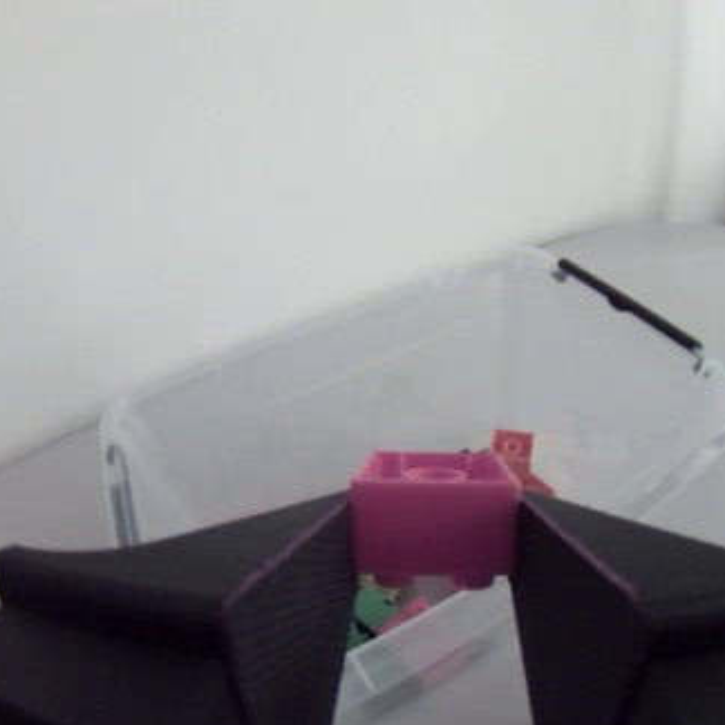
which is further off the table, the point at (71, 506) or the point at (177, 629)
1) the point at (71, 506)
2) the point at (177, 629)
2
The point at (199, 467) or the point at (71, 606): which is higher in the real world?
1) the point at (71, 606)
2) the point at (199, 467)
1
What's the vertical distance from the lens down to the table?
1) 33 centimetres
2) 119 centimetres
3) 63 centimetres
1
